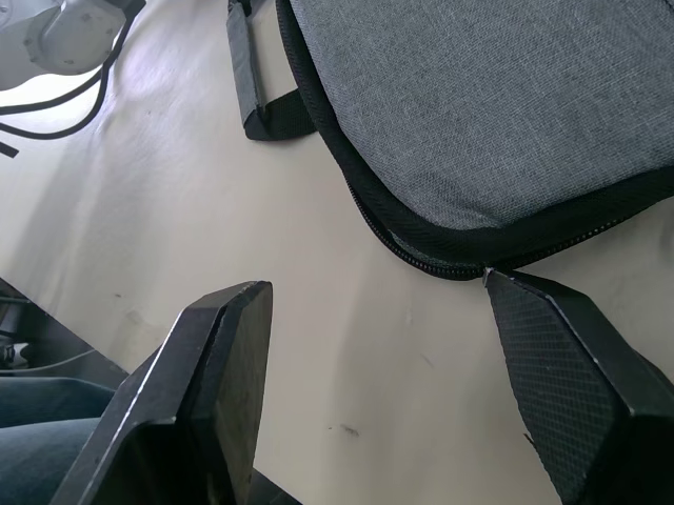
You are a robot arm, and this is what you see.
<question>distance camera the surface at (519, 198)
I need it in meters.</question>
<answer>about 0.09 m</answer>
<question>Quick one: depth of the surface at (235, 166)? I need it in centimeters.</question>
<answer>about 22 cm</answer>
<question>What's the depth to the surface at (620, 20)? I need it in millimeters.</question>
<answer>about 82 mm</answer>
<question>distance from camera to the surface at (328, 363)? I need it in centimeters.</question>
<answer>about 15 cm</answer>
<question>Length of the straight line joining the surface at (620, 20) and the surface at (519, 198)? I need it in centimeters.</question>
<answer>about 4 cm</answer>
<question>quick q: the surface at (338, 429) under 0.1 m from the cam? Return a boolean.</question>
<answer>false</answer>
